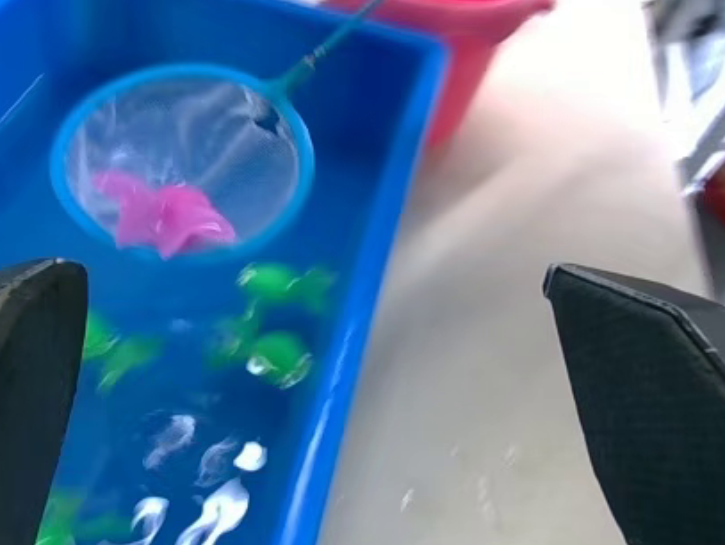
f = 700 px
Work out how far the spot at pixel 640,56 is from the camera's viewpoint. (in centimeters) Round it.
~56 cm

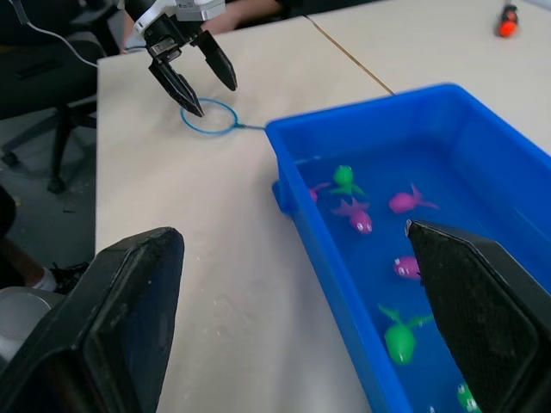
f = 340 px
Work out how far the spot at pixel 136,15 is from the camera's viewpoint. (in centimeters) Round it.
~36 cm

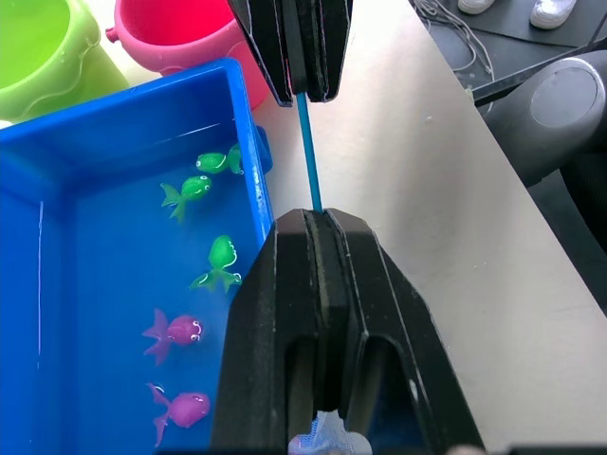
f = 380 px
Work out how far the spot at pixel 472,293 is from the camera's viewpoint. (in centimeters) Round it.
~23 cm

